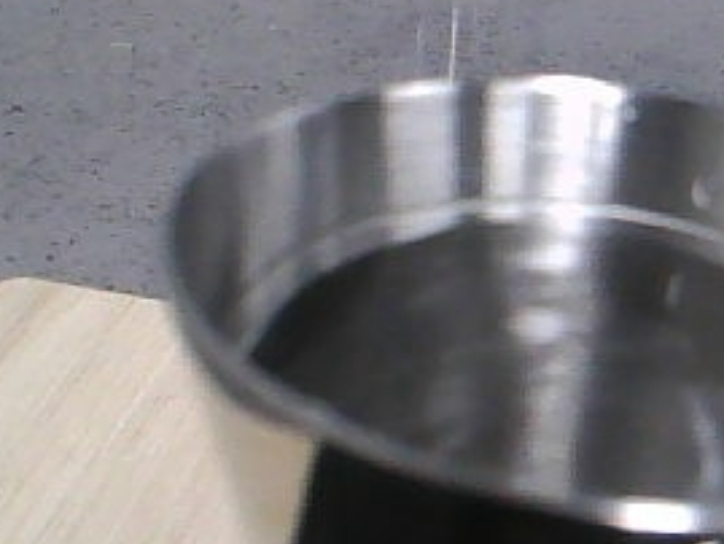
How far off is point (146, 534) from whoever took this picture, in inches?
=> 11.0 in.
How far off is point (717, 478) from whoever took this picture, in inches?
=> 4.2 in.
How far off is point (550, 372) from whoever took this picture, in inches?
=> 4.7 in.
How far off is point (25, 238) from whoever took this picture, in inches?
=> 15.8 in.
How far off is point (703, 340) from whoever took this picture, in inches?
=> 4.6 in.
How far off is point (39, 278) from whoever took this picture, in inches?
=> 15.2 in.
